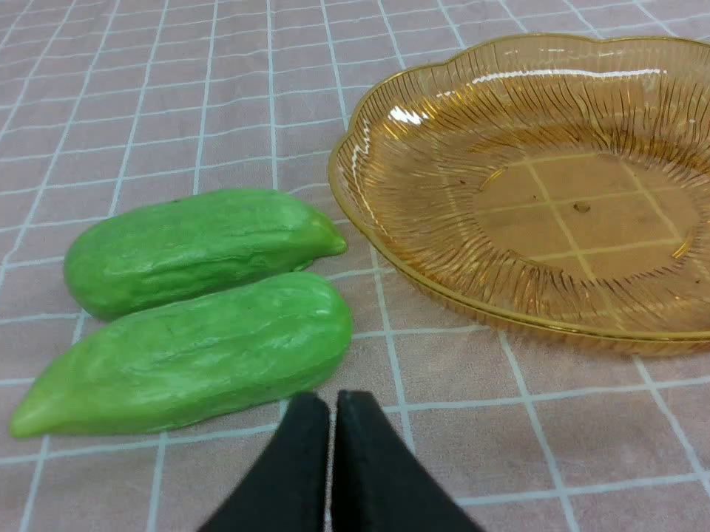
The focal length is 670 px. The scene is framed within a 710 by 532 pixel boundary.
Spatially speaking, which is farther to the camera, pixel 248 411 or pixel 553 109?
pixel 553 109

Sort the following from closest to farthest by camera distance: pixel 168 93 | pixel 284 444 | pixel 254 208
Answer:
pixel 284 444 → pixel 254 208 → pixel 168 93

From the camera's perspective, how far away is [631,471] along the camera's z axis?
0.805 ft

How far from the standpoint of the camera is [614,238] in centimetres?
33.5

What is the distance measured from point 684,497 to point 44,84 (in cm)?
49.3

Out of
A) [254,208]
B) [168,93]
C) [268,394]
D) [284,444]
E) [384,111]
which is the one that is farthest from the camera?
[168,93]

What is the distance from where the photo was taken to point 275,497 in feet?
0.262

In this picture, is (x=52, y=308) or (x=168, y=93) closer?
(x=52, y=308)

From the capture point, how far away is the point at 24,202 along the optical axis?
389 millimetres

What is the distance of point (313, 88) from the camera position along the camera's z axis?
474 millimetres

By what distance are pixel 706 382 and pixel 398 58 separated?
0.323m

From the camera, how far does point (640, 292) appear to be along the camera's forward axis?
308mm

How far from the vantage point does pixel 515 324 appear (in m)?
0.255

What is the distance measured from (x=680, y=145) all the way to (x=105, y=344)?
0.318 m

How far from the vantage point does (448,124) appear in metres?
0.405

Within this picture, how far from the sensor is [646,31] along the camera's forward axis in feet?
1.681

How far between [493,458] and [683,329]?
0.105 meters

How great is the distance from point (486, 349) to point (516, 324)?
0.126 feet

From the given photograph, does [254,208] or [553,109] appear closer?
[254,208]

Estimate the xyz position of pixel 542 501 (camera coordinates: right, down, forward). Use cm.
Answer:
(6.5, 8.3, 23.8)

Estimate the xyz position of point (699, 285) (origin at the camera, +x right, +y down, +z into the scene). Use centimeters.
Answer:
(15.3, 0.9, 30.8)

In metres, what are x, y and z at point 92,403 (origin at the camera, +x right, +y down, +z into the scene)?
(-0.092, 0.049, 0.230)

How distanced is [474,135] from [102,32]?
361 mm
